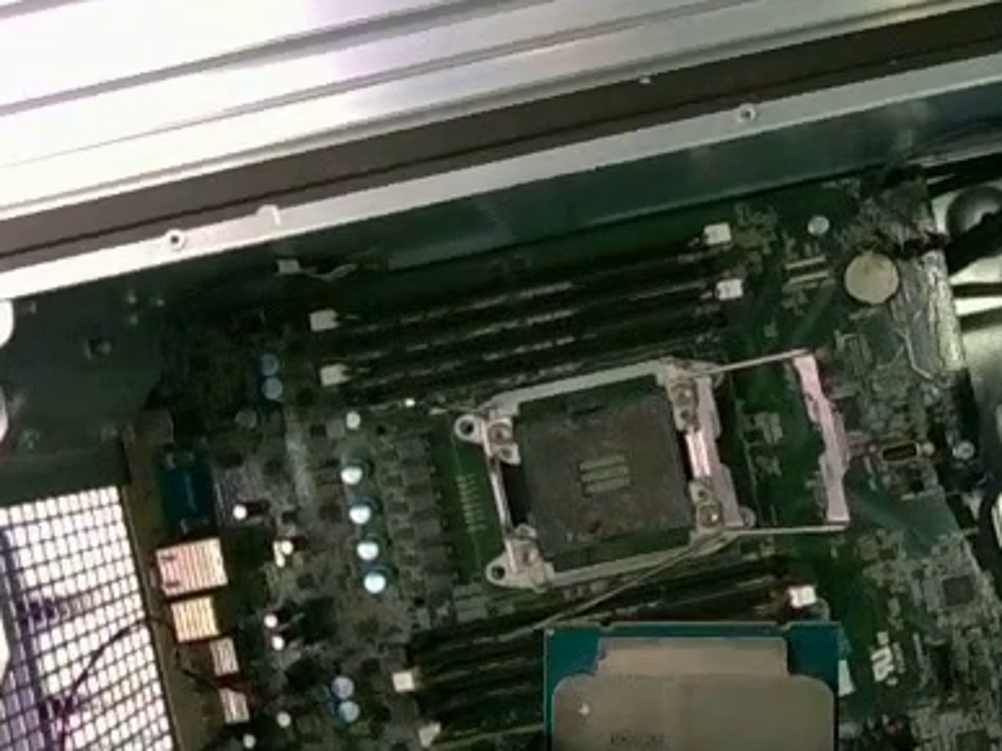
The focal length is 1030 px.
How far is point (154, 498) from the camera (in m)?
0.37
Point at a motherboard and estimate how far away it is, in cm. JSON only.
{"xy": [692, 413], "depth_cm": 38.5}
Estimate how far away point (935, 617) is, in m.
0.39
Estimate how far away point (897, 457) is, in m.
0.38
